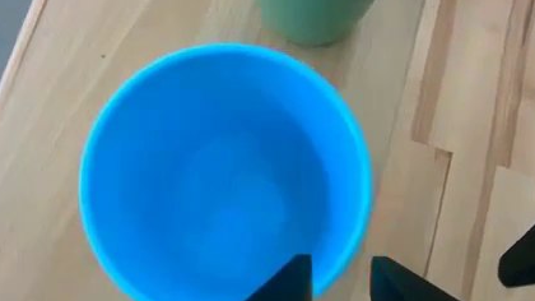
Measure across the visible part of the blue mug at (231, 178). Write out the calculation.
Actual size ≈ 8.5 cm
Endpoints: (89, 238), (358, 126)
Size in pixels = √((358 - 89)² + (238 - 126)²) = 291 px
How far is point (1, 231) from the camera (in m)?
0.20
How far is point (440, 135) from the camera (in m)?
0.39
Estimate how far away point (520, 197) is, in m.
0.39
